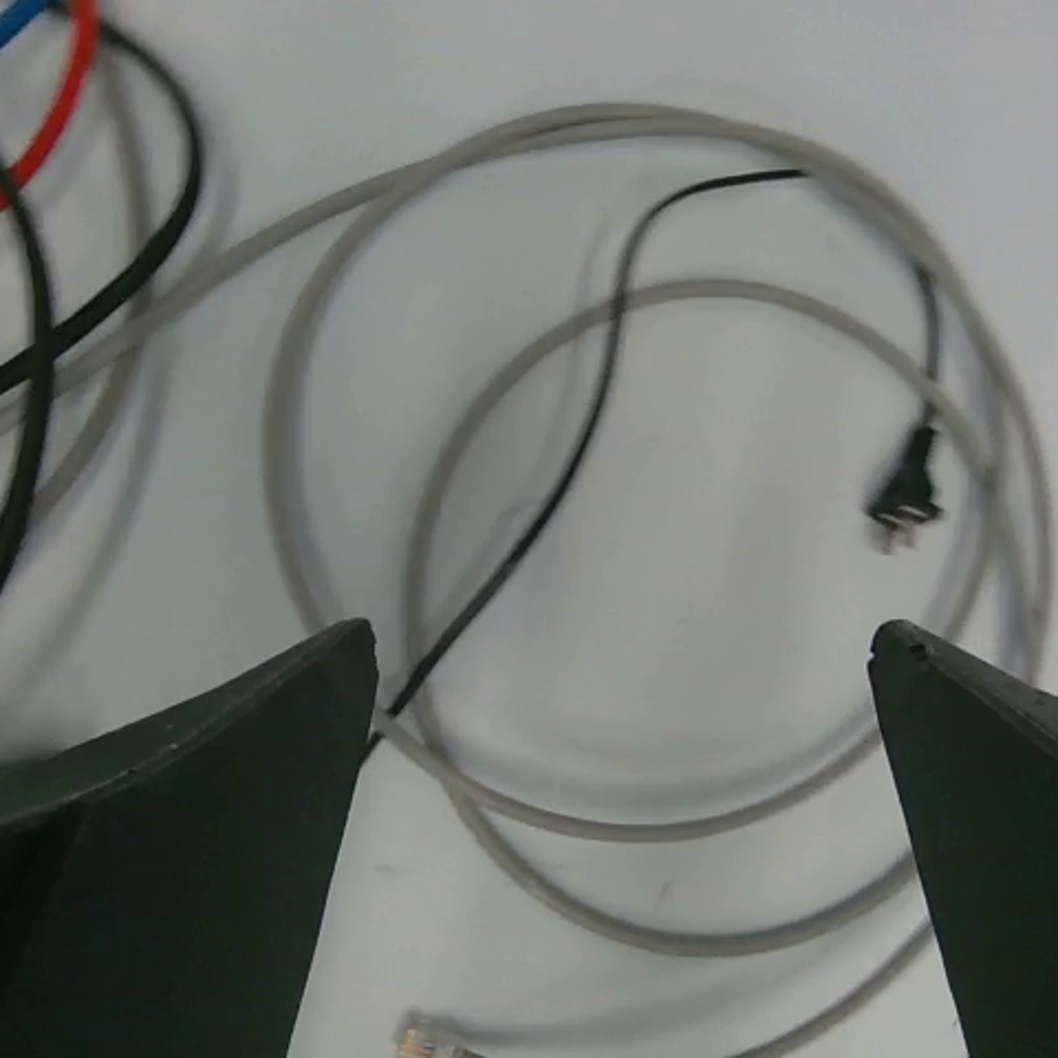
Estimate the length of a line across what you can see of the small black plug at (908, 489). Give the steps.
True size ≈ 2.2 cm
Edge pixels: (889, 478), (937, 505)
Size in the image = √((937 - 889)² + (505 - 478)²) = 55 px
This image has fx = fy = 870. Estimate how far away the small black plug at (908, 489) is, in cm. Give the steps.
Depth = focal length × true size / size in the image = 870 × 2.2 / 55 = 34.8 cm
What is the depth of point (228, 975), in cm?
9.5
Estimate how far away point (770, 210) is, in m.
0.348
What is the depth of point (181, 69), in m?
0.295
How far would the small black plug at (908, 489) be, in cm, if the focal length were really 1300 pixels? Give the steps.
Depth = focal length × true size / size in the image = 1300 × 2.2 / 55 = 52.0 cm
